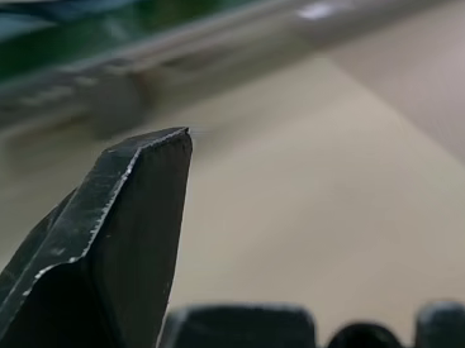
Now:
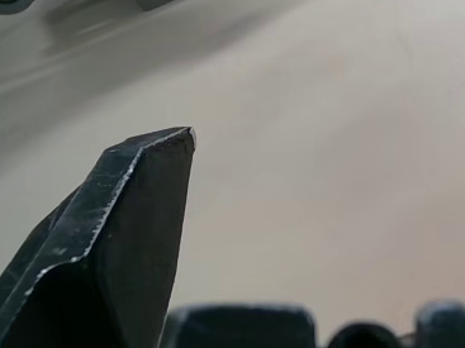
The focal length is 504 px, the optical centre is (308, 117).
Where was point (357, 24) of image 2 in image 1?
[303, 167]
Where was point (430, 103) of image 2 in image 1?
[363, 258]
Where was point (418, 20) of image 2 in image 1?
[361, 165]
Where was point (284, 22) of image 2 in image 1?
[234, 160]
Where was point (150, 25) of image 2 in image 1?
hidden
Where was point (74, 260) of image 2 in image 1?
on the gripper
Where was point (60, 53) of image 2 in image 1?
[11, 185]
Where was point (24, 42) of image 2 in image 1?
out of view
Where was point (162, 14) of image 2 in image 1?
hidden
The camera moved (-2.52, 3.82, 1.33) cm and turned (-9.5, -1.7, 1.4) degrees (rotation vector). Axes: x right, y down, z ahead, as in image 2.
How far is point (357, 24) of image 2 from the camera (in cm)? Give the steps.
In image 1: (303, 167)
Lens distortion: small
Corrected for the turn = (303, 167) rotated by (9.5, 1.7, -1.4) degrees = (318, 83)
Shift in y = 83 - 24 = 59 px
Pixels from centre = 83 - 117 = -34 px
Depth = (focal length · move down - pixels from centre · move ahead) / shift = (504 · 3.82 - (-34) · 1.33) / 59 = (1925.28 - (-45.22)) / 59 = 1970.5 / 59 = 33.4 cm
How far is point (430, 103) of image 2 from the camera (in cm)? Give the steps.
In image 1: (363, 258)
Lens distortion: small
Corrected for the turn = (363, 258) rotated by (9.5, 1.7, -1.4) degrees = (379, 170)
Shift in y = 170 - 103 = 67 px
Pixels from centre = 170 - 117 = 53 px
Depth = (focal length · move down - pixels from centre · move ahead) / shift = (504 · 3.82 - 53 · 1.33) / 67 = (1925.28 - 70.49) / 67 = 1854.79 / 67 = 27.7 cm
